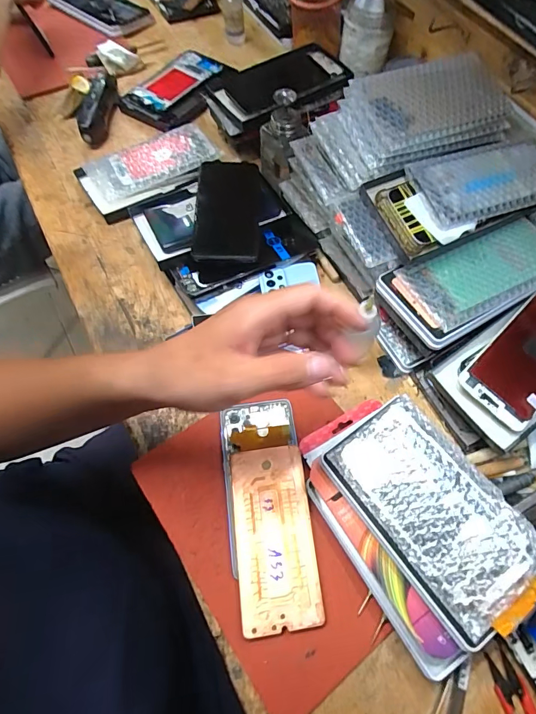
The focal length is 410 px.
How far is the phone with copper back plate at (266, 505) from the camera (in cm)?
38.6
